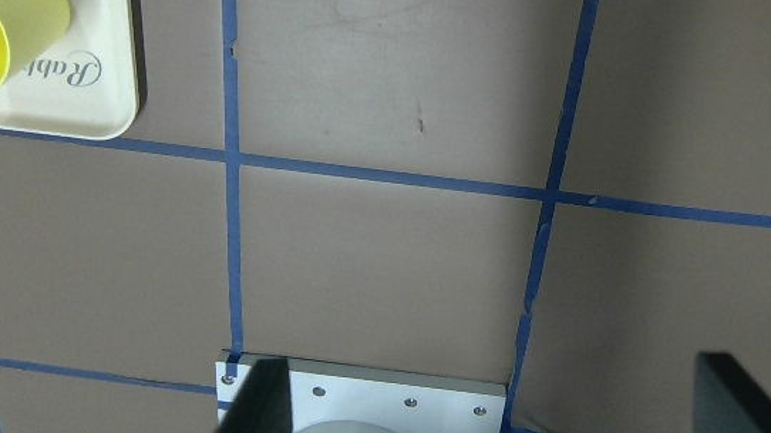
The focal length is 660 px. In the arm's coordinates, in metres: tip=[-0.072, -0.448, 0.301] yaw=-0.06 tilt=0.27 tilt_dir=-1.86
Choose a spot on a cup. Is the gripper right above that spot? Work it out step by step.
Cup: pixel (24, 7)
Where the gripper would land: (485, 48)
Error right in the picture ~ -0.281 m
Error up in the picture ~ 0.041 m
Picture right, in the arm's axes = (cos(yaw), sin(yaw)) = (cos(-0.06), sin(-0.06)) = (0.998, -0.060)
Picture up, in the arm's axes = (-sin(yaw), cos(yaw)) = (0.060, 0.998)
Move = error right * picture right + error up * picture up = -0.281 * (0.998, -0.060) + 0.041 * (0.060, 0.998) = (-0.278, 0.058) m
New position = tip + move = (-0.072, -0.448) + (-0.278, 0.058) = (-0.350, -0.390) m
Distance to move = sqrt((-0.278)**2 + 0.058**2) = 0.284 m
Lined up (within 0.02 m)? 0.284 >= 0.02, so no
